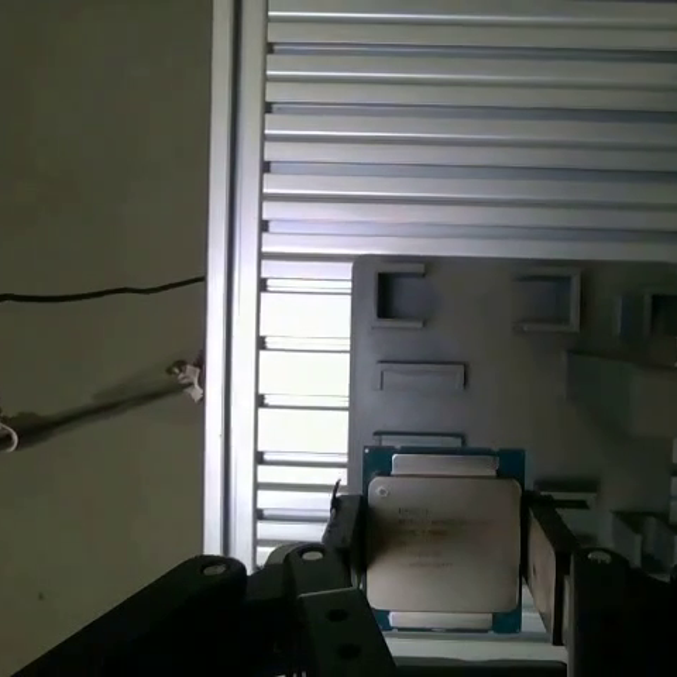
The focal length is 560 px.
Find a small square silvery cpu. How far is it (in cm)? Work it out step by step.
Pixel: (443, 525)
Endpoints: (440, 629), (444, 448)
Size in pixels = sqrt((444 - 440)**2 + (629 - 448)**2) = 181 px
Real size ~ 5.1 cm
Distance from the camera = focal length * real size / size in pixels = 560 * 5.1 / 181 = 15.8 cm
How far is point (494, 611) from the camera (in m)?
0.156
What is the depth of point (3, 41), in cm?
121.2
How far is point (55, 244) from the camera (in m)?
1.229
